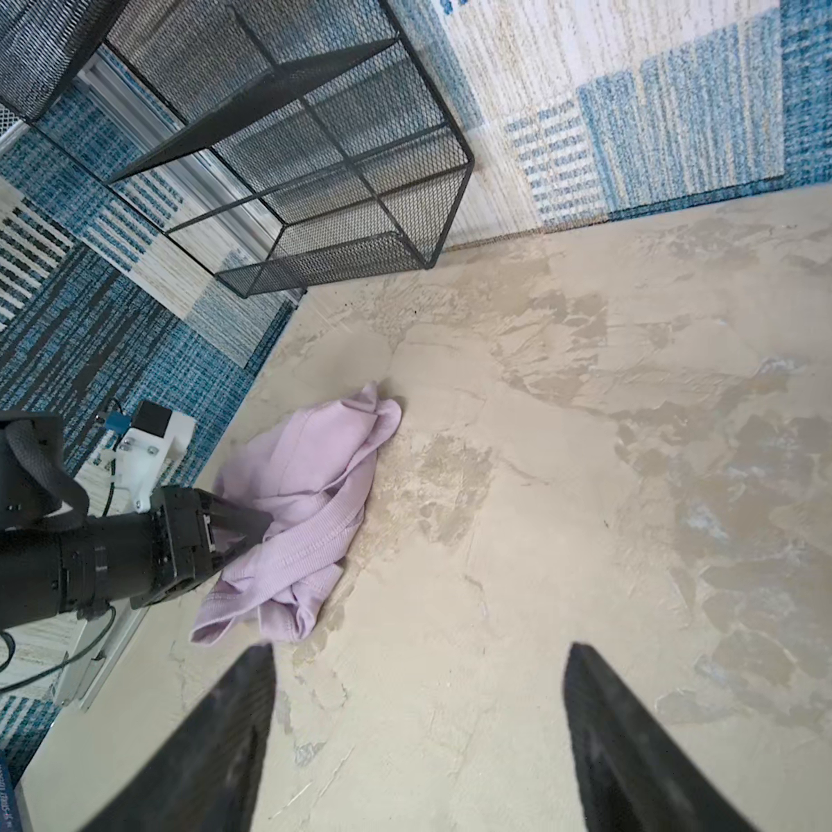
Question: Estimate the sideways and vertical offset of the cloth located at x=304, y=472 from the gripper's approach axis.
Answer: Move 102 mm to the left and 155 mm down.

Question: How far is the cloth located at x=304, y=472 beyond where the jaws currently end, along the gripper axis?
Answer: About 302 mm along the axis.

